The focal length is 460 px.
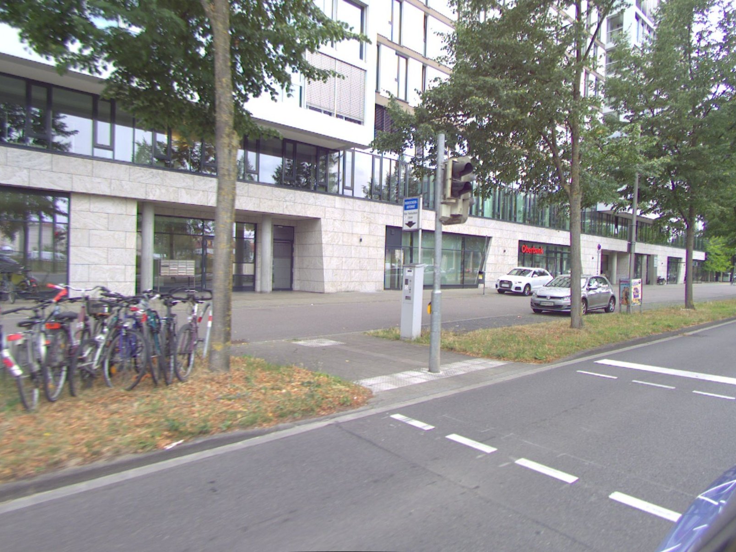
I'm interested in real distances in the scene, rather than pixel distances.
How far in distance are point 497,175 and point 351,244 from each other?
11.6 metres

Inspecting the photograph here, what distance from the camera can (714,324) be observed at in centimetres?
1467

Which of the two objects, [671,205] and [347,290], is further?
[347,290]

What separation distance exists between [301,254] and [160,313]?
59.6 feet

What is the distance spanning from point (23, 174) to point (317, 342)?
12.0 m

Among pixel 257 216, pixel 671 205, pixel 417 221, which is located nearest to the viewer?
pixel 417 221

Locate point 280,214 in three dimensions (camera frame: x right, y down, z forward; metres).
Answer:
(-4.24, -2.87, 21.93)

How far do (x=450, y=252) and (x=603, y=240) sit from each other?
2232 cm

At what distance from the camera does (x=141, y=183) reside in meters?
16.7

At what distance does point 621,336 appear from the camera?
1022cm

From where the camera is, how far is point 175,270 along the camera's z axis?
19555 millimetres

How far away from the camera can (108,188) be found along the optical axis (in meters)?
15.9

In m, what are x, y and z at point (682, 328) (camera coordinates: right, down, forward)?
(8.47, 1.36, 12.77)

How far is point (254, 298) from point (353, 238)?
293 inches

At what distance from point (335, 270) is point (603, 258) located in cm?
3226

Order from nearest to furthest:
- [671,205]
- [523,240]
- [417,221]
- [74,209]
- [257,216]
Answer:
[417,221]
[74,209]
[671,205]
[257,216]
[523,240]

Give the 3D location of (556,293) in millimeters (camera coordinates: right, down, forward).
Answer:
(7016, 634, 17459)

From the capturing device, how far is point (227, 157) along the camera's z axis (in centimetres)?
534

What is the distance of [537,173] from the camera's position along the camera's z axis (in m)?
12.6

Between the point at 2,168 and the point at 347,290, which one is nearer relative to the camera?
the point at 2,168

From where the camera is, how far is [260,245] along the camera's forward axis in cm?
2251

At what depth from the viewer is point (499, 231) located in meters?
32.7

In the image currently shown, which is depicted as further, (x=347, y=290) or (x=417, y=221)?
(x=347, y=290)
